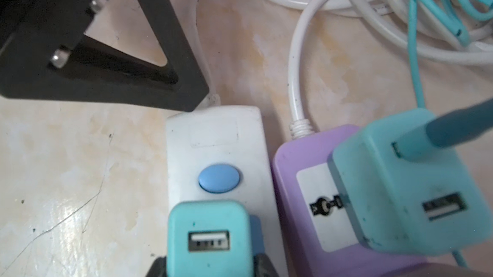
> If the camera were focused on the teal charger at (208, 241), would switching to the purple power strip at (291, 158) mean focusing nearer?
No
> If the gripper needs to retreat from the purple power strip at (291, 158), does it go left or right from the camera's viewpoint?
Left
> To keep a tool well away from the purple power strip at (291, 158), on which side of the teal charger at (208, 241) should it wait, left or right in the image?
Left
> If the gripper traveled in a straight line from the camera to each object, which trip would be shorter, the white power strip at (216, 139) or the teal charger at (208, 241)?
The teal charger
